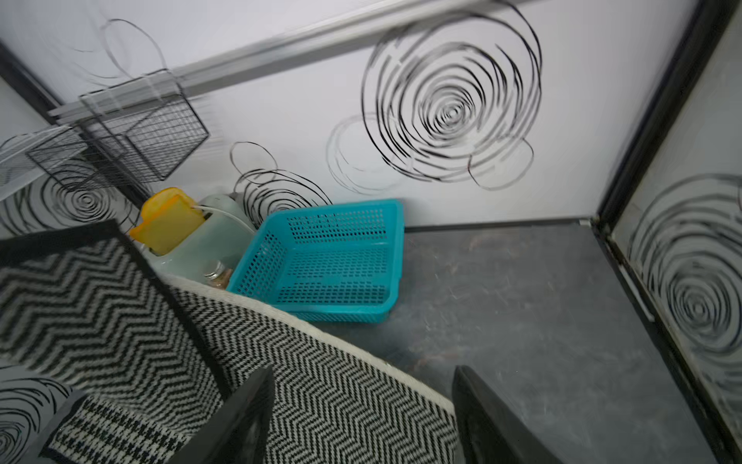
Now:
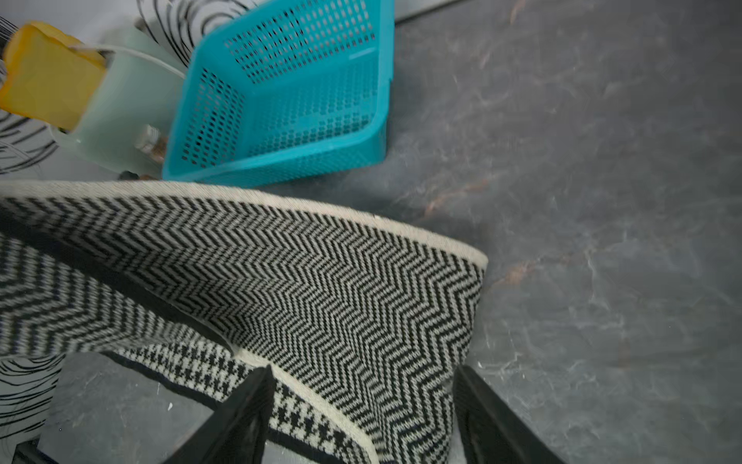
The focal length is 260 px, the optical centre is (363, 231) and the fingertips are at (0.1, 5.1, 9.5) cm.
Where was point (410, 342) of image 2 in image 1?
out of view
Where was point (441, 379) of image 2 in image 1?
out of view
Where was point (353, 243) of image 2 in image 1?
[364, 382]
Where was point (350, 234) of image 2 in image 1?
[364, 374]
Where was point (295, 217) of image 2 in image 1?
[326, 350]
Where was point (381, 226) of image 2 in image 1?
[390, 372]
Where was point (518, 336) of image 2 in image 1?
out of view
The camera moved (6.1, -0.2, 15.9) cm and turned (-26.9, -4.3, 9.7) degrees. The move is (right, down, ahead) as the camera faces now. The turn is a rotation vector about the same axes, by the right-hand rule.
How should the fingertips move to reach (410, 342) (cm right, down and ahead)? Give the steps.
In image 1: out of view, so can't triangulate
Estimated depth ≈ 27.6 cm
Right of the camera ≈ 4.9 cm
Down from the camera ≈ 11.0 cm
From the fingertips = (right, down, depth) − fingertips = (4.9, 11.0, 27.6) − (0.1, 5.1, 9.5) = (4.8, 5.9, 18.1) cm
Would the fingertips close on that exact spot? no
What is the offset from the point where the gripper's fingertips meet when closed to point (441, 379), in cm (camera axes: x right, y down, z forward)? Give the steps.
In image 1: out of view, so can't triangulate
Estimated depth ≈ 25.9 cm
Right of the camera ≈ 7.8 cm
Down from the camera ≈ 13.7 cm
From the fingertips = (right, down, depth) − fingertips = (7.8, 13.7, 25.9) − (0.1, 5.1, 9.5) = (7.7, 8.6, 16.4) cm
Would the fingertips close on that exact spot? no
